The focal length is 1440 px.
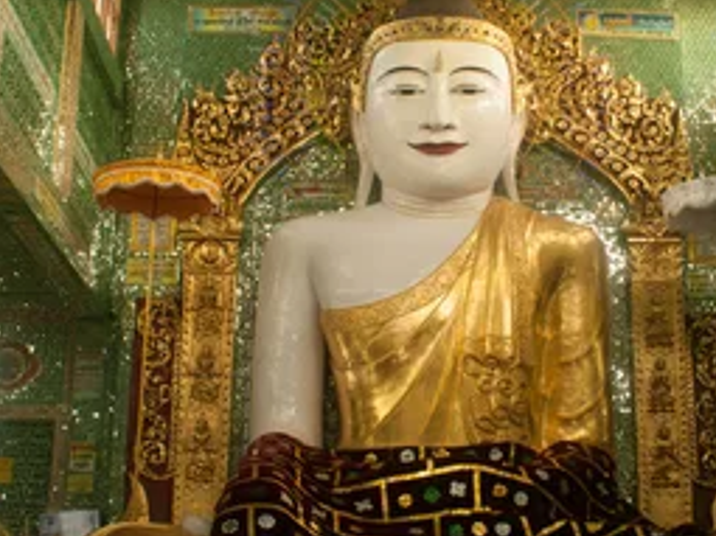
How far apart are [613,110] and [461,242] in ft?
6.70

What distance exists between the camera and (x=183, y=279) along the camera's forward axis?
1040 centimetres

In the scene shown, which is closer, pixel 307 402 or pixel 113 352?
pixel 307 402

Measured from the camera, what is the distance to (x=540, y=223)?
9411 mm

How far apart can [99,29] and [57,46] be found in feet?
3.29

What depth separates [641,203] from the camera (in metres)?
10.5

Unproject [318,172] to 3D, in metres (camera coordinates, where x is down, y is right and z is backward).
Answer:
(-0.71, -0.29, -10.80)

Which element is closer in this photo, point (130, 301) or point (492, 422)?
point (492, 422)

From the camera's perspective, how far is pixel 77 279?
32.7 feet

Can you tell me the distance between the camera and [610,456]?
849 cm

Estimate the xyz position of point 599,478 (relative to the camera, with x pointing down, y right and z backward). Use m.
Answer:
(1.19, 1.36, -8.08)

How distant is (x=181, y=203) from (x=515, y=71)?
8.08 feet

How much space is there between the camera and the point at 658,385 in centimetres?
1011

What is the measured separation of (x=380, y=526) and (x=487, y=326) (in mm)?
1740

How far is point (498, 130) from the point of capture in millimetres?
9449

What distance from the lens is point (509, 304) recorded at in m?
9.12

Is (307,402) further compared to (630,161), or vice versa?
(630,161)

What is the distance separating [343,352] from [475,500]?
1642mm

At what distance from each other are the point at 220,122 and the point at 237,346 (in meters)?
1.67

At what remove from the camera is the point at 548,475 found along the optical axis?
7.91m

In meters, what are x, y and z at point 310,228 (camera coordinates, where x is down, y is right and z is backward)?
(-0.26, -0.31, -9.44)
